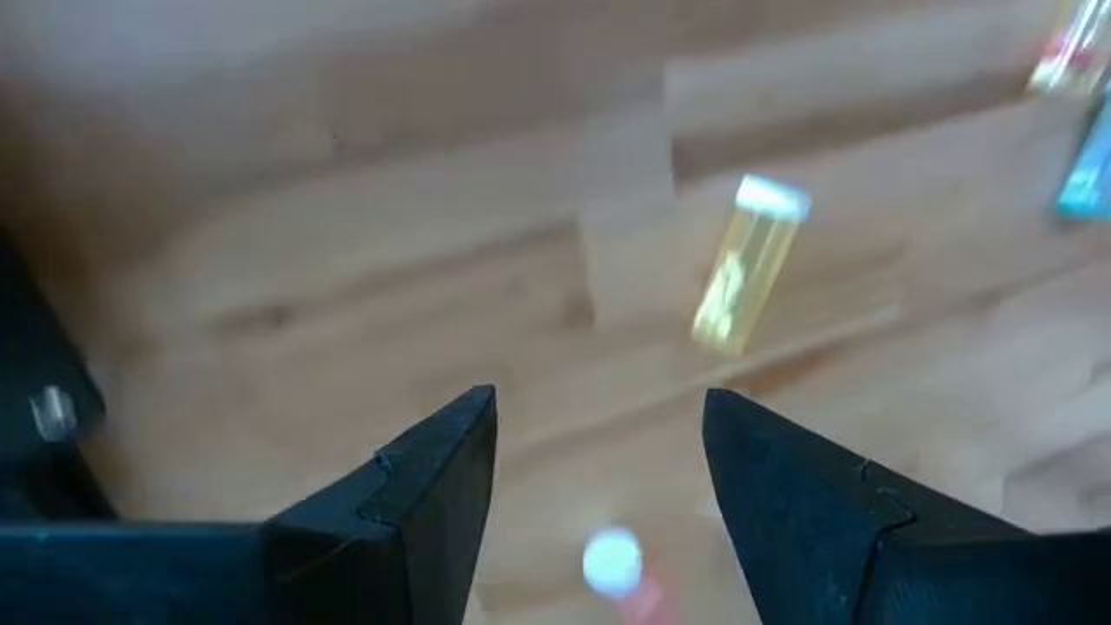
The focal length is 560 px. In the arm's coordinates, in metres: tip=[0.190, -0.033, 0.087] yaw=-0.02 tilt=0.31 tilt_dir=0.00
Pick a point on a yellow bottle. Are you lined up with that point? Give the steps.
Yellow bottle: pixel (749, 261)
Spot straight below the gripper: (487, 262)
Offset right in the image ≈ 0.112 m
Offset up in the image ≈ -0.005 m
Image right, in the arm's axes = (cos(yaw), sin(yaw)) = (cos(-0.02), sin(-0.02)) = (1.000, -0.020)
Image up, in the arm's axes = (-sin(yaw), cos(yaw)) = (0.020, 1.000)
Move = offset right × image right + offset up × image up = 0.112 × (1.000, -0.020) + (-0.005) × (0.020, 1.000) = (0.112, -0.007) m
Target = tip + move = (0.190, -0.033) + (0.112, -0.007) = (0.302, -0.040) m
Distance to move = √(0.112² + (-0.007)²) = 0.112 m
Lined up (within 0.02 m)? 0.112 ≥ 0.02, so no
